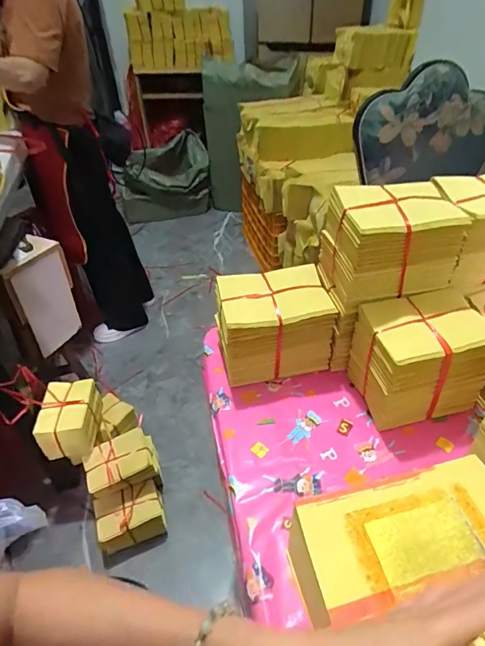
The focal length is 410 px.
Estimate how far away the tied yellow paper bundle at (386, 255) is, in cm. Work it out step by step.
Edge pixels: (321, 236), (466, 236)
Real size ≈ 20.8 cm
Apparent size = 466 − 321 = 145 px
Depth = focal length × real size / apparent size = 410 × 20.8 / 145 = 58.8 cm
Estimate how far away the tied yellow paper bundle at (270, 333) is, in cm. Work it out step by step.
Edge pixels: (215, 316), (338, 316)
Real size ≈ 19.5 cm
Apparent size = 338 − 215 = 123 px
Depth = focal length × real size / apparent size = 410 × 19.5 / 123 = 65.0 cm
